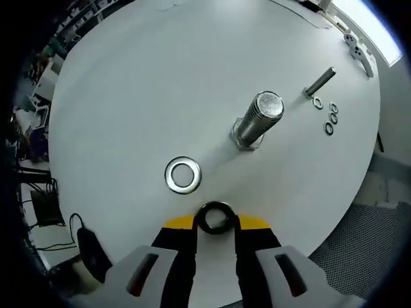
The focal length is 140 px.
Question: I want to know how far the silver washer at <183, 175> is from the camera. Measure in mm.
Answer: 129

Question: I want to know how far the threaded stud at <259, 119> is from the camera. Measure in mm.
Answer: 73

Question: I want to know how far the dark washer at <215, 218> is from the camera. Measure in mm.
Answer: 124

